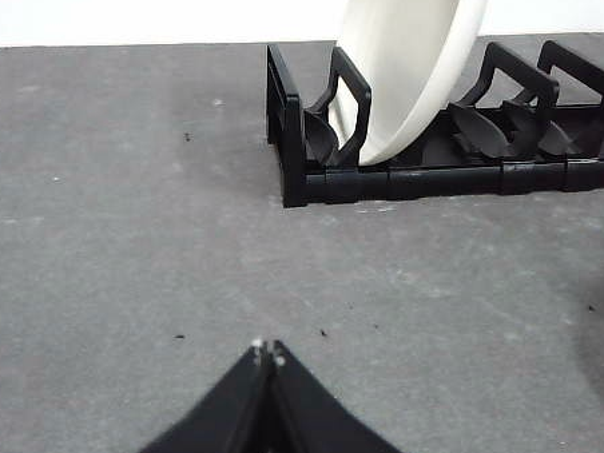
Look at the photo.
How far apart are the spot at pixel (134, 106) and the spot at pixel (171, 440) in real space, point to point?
It's about 51.6cm.
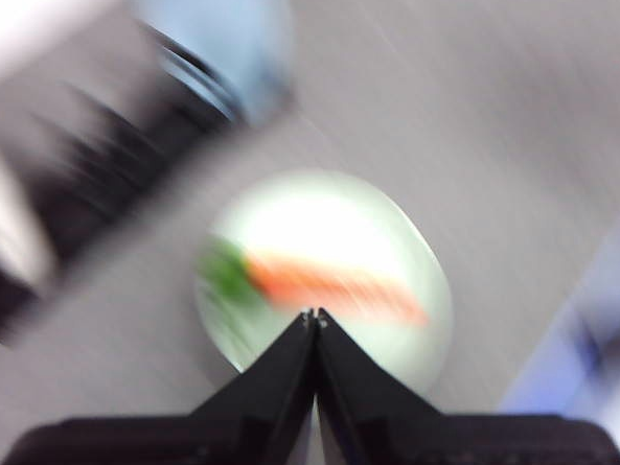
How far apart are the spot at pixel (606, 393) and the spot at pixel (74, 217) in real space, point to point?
It's about 51.7cm.
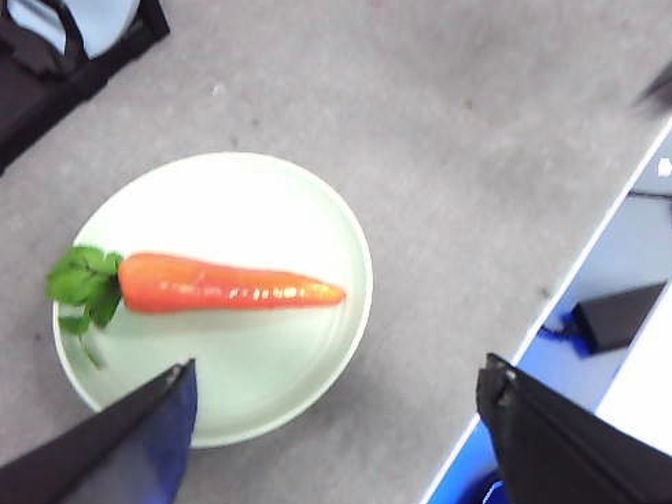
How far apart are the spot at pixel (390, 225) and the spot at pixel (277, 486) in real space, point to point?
It's about 18.3cm.
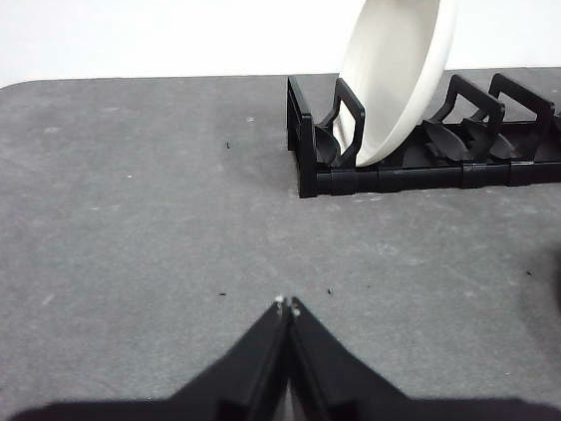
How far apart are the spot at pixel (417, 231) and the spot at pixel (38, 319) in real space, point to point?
It's about 28.3cm.
